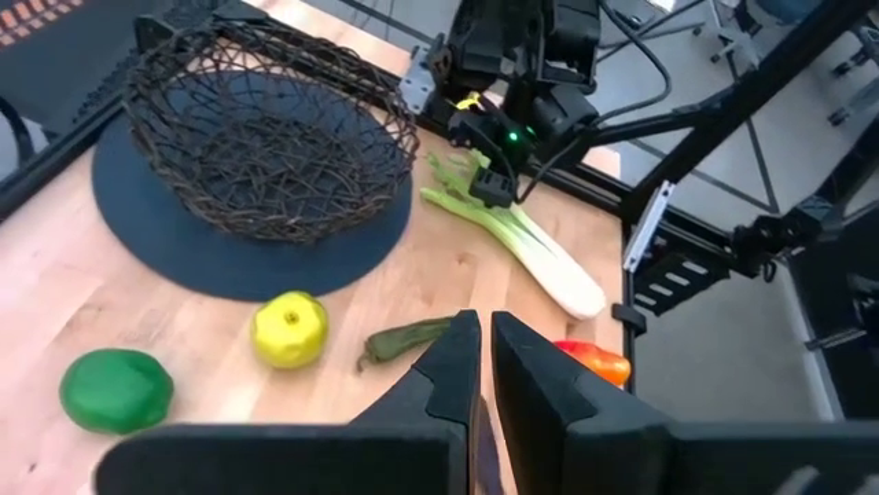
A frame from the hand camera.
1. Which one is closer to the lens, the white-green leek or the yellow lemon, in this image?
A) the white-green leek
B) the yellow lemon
B)
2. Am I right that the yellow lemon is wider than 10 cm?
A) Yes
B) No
B)
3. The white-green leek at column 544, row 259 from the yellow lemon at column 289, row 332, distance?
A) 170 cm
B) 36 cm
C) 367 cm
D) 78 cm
B)
